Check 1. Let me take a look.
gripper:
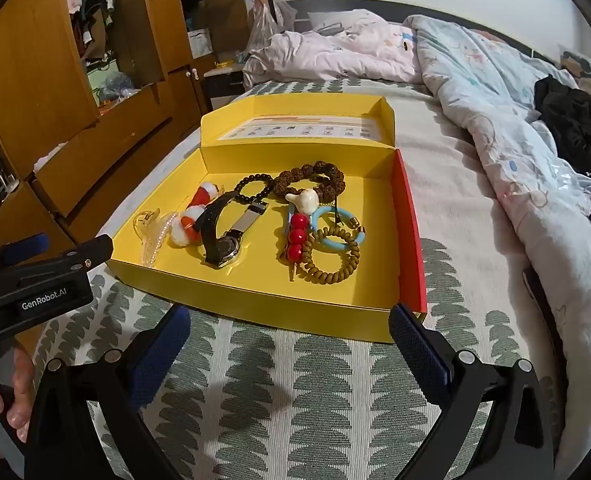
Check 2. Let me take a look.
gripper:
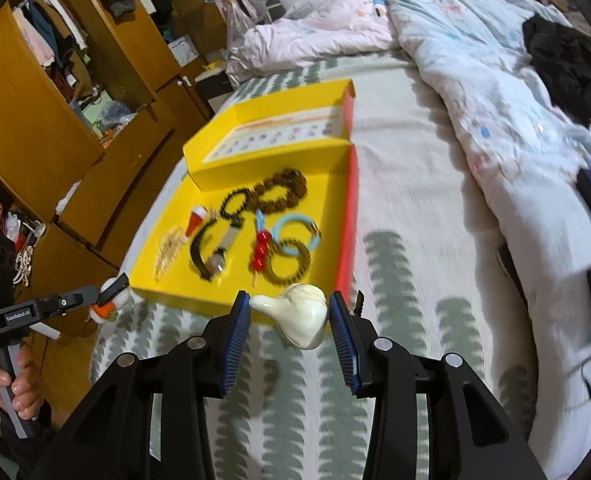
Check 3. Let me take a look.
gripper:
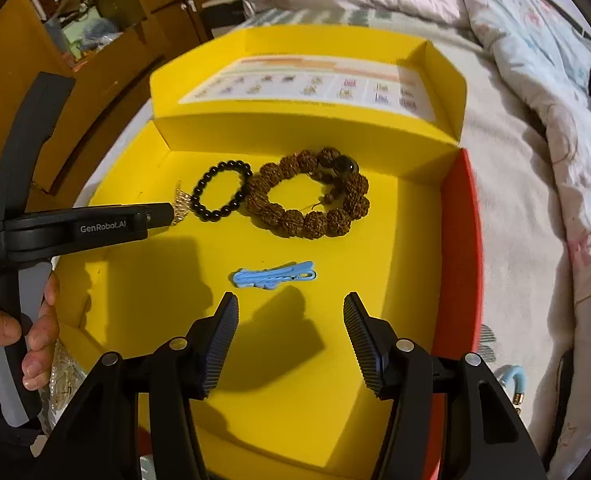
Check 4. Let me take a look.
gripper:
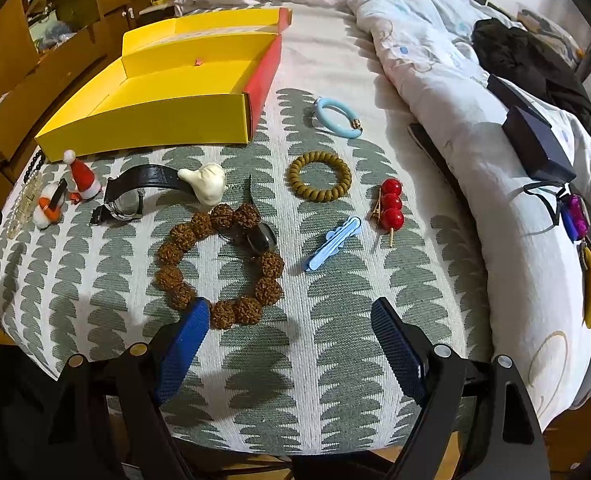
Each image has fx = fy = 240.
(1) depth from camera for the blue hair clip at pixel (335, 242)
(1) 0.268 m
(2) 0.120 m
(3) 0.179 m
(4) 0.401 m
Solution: 3
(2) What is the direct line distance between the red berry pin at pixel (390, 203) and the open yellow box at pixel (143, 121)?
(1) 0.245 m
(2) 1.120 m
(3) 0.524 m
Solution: 1
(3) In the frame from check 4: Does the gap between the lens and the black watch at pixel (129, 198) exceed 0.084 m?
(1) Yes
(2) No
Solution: 1
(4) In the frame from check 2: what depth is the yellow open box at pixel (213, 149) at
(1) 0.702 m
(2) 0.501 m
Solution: 2
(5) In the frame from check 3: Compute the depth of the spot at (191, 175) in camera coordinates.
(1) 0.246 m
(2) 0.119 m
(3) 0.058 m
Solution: 1
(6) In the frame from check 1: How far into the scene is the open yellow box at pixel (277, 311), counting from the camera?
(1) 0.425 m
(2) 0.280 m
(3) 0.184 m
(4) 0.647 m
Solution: 3
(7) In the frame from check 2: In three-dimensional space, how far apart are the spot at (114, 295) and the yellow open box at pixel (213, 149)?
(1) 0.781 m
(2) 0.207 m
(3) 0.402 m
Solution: 3
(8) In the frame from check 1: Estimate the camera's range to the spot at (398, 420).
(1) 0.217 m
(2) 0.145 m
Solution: 2
